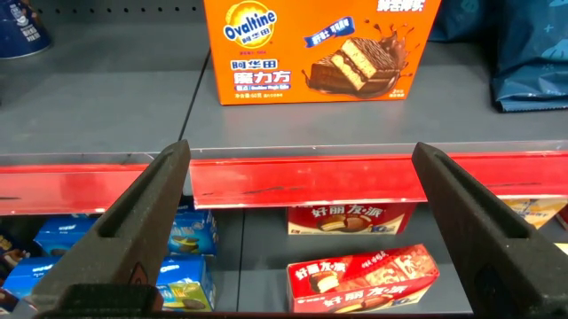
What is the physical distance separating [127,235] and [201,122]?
195 millimetres

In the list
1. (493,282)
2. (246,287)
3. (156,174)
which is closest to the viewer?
(493,282)

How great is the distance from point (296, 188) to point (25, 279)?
48.9 cm

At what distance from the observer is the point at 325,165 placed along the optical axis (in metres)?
0.23

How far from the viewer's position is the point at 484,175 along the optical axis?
24.2 centimetres

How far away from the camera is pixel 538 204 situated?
0.54 m

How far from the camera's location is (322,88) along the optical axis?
0.27m

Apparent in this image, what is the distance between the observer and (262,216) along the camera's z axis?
66.8 centimetres

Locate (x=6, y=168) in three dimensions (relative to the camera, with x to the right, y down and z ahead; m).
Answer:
(-0.216, 0.008, 0.224)

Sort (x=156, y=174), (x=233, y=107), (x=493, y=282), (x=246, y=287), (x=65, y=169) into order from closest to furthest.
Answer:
(x=493, y=282) < (x=156, y=174) < (x=65, y=169) < (x=233, y=107) < (x=246, y=287)

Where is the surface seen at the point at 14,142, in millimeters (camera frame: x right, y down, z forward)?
(-225, -14, 240)

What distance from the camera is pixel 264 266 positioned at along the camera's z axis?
590mm

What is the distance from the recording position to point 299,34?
9.13 inches

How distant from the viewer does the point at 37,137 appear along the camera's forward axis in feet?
0.80

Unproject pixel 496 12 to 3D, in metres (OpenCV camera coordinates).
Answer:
(0.270, -0.186, 0.364)

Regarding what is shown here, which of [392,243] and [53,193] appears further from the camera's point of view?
[392,243]

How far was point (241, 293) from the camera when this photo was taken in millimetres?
551

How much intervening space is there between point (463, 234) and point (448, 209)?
11 millimetres

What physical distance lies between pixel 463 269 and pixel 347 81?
21.2 cm

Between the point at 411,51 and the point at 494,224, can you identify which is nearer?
the point at 494,224

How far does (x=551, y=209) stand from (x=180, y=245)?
2.367 ft

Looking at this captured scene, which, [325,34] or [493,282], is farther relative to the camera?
[325,34]

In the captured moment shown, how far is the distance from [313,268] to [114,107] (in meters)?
0.38
